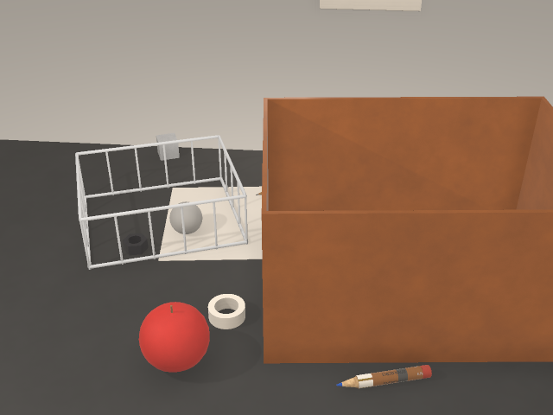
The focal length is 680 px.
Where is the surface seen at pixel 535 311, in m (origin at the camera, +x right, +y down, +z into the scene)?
(0.302, 0.121, 0.792)

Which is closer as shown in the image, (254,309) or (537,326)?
(537,326)

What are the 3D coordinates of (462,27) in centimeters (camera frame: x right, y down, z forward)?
(105.9, -102.4, 386.1)

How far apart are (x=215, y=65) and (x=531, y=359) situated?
2.757m

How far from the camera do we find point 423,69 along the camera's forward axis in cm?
332.0

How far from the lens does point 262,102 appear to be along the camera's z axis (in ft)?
9.826

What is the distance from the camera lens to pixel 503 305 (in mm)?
786

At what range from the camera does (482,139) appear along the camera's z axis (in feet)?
3.279

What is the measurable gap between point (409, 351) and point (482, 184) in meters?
0.339

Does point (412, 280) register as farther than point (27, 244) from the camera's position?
No

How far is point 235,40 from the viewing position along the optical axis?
3679 millimetres

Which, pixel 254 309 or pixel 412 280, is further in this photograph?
pixel 254 309

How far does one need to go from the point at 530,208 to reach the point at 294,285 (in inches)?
17.31

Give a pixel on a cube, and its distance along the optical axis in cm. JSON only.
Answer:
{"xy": [169, 149], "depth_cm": 126.0}

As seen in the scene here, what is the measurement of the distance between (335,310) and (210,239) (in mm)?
324

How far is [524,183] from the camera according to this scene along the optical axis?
1.030 metres

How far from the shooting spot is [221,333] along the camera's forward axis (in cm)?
88.0

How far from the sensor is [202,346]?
0.798 m
